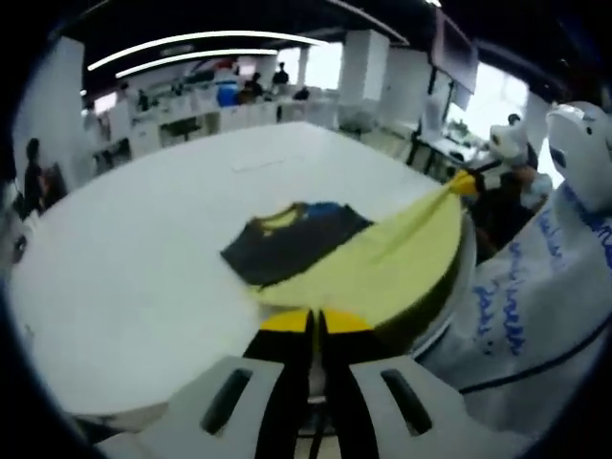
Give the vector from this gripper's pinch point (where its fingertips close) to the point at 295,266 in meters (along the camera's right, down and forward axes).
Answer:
(-0.033, 0.031, 0.258)

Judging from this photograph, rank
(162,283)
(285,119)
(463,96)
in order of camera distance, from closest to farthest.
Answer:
(162,283), (463,96), (285,119)

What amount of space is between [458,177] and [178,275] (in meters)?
0.571

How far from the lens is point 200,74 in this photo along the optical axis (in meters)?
3.799

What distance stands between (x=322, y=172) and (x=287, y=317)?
0.671 meters

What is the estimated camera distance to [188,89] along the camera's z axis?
12.653 feet

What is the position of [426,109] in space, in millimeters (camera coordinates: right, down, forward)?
(600, -606, 831)

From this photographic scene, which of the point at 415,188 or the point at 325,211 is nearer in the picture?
the point at 325,211

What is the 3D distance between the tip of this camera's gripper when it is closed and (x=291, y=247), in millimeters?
295

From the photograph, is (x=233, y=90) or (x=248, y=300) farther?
(x=233, y=90)

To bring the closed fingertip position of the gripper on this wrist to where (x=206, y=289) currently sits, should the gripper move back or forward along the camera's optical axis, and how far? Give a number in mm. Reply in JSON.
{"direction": "forward", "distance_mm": 200}

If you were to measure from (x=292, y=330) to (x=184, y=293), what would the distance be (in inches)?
12.96

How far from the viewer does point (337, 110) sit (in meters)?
2.599

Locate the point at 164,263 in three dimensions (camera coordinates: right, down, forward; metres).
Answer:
(-0.321, 0.086, 0.346)

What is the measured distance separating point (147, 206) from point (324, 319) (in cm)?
66.5

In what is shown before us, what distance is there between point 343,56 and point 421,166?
3.472 metres

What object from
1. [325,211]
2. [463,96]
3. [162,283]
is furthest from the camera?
[463,96]

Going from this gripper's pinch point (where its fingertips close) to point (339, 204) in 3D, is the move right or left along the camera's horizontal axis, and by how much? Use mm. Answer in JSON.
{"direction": "right", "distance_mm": 76}

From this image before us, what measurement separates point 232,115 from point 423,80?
4178 mm

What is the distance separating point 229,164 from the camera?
71.9 cm

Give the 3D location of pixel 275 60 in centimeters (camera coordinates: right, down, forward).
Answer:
(-109.5, -469.4, 439.0)

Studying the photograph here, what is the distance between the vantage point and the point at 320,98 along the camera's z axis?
2707mm

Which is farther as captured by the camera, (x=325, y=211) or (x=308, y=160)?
(x=308, y=160)

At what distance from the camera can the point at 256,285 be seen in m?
0.341

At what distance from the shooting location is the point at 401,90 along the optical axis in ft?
12.360

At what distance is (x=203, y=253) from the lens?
1.263 ft

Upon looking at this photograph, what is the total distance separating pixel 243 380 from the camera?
0.053 metres
